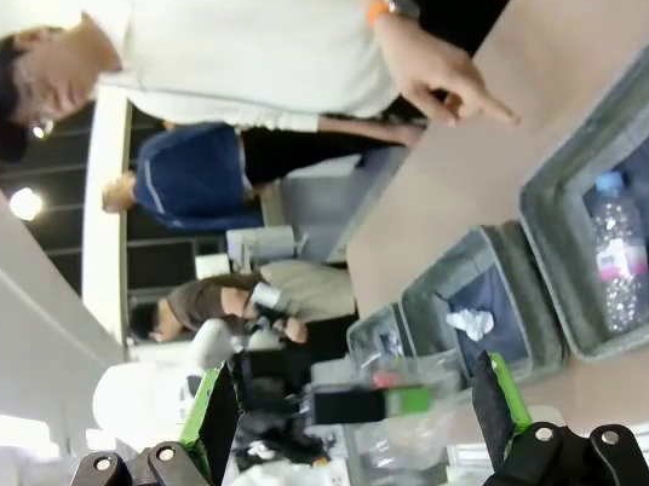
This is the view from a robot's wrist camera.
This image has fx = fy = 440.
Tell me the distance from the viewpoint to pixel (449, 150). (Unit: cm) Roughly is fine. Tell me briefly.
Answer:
Looks like 77 cm.
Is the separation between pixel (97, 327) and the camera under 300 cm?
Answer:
no
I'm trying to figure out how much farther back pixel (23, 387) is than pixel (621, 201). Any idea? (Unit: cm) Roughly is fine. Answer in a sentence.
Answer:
Pixel (23, 387) is farther by 188 cm.
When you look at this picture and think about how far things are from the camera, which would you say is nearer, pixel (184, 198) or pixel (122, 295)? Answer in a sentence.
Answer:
Pretty sure it's pixel (184, 198).
